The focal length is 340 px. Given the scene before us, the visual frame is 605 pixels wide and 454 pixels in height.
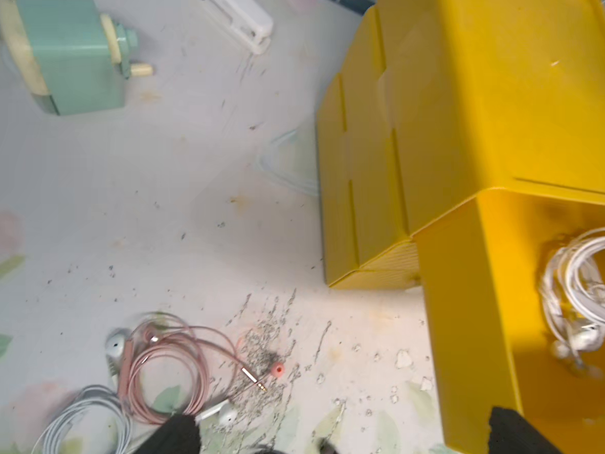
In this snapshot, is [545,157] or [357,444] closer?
[545,157]

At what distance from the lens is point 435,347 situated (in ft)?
0.619

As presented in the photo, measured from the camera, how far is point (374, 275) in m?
0.304

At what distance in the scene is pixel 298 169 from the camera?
15.46 inches

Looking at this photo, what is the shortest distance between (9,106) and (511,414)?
42.0 cm

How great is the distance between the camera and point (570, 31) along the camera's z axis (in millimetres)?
216

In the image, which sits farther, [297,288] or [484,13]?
[297,288]

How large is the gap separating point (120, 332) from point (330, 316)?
7.16 inches

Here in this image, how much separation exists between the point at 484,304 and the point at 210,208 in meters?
0.268

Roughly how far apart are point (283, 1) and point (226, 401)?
0.463 m

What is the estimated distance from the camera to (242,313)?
12.90 inches

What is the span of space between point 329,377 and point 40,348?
0.231 m

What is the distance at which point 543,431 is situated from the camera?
169 millimetres

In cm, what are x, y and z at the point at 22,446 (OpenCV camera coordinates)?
(-19.0, 14.0, 26.2)

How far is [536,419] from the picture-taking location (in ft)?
0.604

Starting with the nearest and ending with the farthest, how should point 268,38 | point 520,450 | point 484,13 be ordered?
point 520,450 → point 484,13 → point 268,38

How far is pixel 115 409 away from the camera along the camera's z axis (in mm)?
278

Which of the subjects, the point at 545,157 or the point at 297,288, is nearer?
the point at 545,157

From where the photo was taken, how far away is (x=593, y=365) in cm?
21.6

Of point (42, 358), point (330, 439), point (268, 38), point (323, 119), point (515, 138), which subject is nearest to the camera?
point (515, 138)

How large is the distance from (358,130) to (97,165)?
237 mm

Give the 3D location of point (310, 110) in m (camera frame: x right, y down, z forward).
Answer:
(0.011, -0.134, 0.423)

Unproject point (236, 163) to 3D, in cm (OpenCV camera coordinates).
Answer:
(-6.8, -6.3, 37.4)
